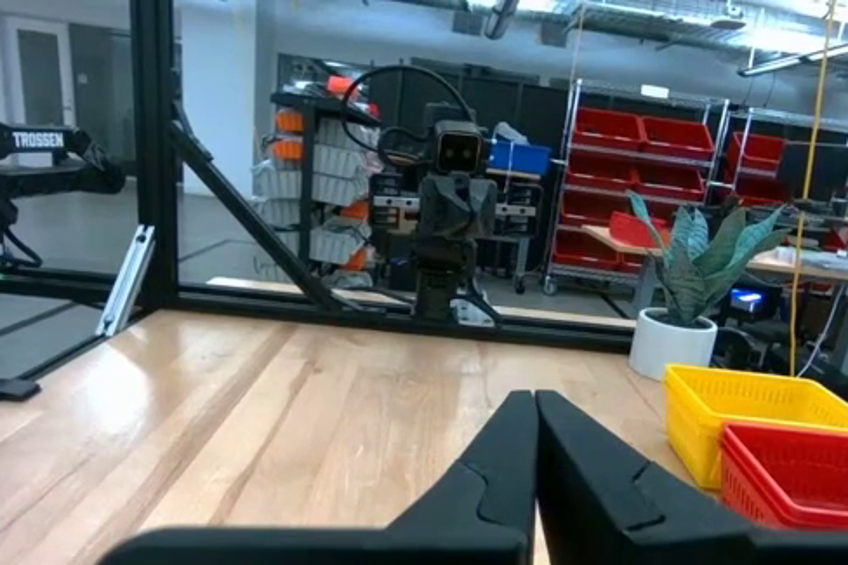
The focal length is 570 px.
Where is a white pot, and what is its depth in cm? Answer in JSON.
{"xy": [666, 345], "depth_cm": 68.5}
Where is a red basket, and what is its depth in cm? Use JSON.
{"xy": [808, 480], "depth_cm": 43.0}
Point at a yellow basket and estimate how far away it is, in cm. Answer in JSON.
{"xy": [805, 402], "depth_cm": 53.5}
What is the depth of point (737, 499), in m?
0.40
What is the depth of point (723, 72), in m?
4.78
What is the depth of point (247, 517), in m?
0.36
